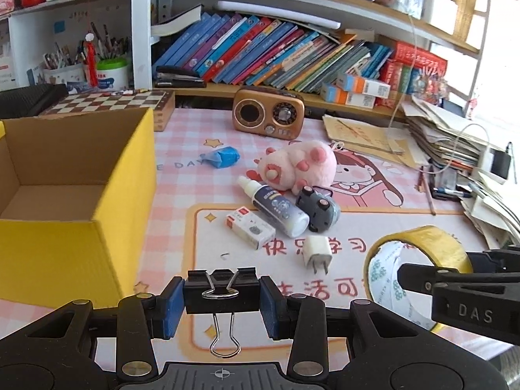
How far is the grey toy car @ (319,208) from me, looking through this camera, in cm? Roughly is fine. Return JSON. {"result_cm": 34}
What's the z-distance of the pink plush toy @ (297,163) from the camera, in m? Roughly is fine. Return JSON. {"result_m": 0.38}
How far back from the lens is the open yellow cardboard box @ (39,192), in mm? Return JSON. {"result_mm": 381}
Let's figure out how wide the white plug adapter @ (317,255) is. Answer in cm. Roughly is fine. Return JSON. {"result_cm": 3}
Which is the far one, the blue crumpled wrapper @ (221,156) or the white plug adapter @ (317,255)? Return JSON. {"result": "blue crumpled wrapper"}
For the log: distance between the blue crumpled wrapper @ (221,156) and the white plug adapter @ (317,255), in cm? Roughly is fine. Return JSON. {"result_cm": 23}
